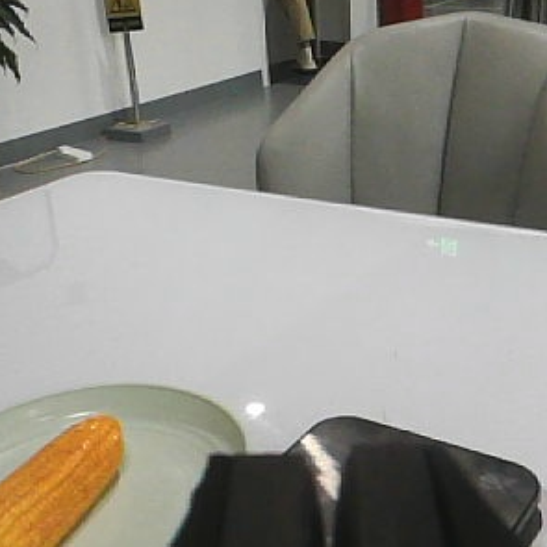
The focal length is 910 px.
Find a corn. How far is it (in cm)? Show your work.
Pixel: (21, 520)
Edges: (11, 473), (72, 529)
Apparent span = √((72 - 11)² + (529 - 473)²) = 83 px
Actual span ≈ 4.4 cm
Distance = focal length · actual span / apparent span = 910 · 4.4 / 83 = 48.2 cm
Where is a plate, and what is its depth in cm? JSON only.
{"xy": [173, 427], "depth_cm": 59.5}
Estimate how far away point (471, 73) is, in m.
1.260
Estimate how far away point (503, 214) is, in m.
1.224
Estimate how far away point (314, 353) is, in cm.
71.0
